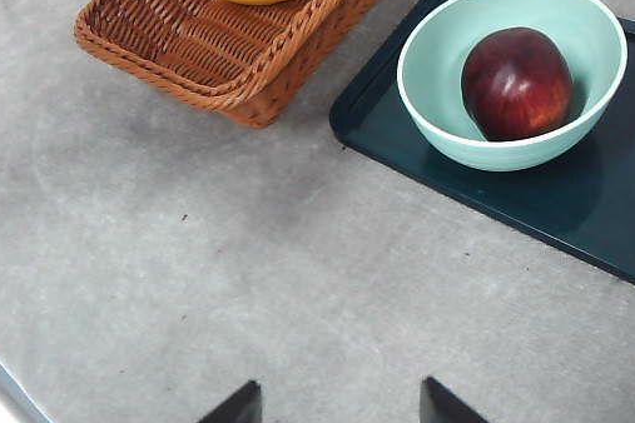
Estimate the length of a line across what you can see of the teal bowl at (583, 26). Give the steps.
Real size ≈ 11.6 cm
Opposite edges: (414, 122), (617, 21)
Size in the image = √((617 - 414)² + (122 - 21)²) = 227 px
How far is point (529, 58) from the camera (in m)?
0.305
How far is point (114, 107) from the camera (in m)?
0.471
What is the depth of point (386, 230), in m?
0.350
